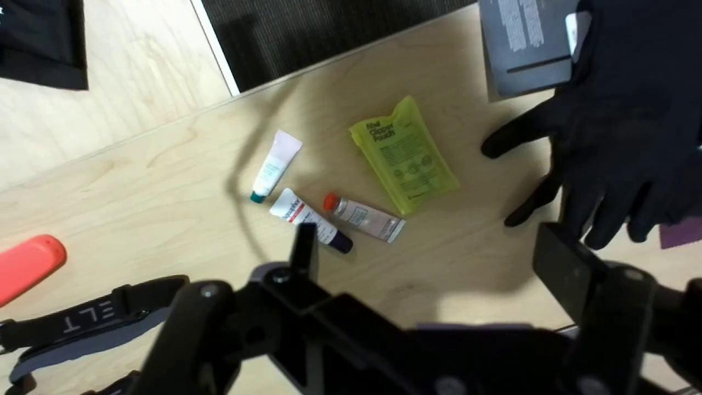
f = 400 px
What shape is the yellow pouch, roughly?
It is roughly rectangular.
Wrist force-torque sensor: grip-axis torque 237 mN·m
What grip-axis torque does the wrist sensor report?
237 mN·m
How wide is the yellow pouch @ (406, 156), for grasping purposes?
5.8 cm
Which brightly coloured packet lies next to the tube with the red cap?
A yellow pouch lies next to it.
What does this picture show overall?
A robot gripper is over a light wooden surface with three small tubes, a yellow pouch and other items, while a black-gloved hand is at the right.
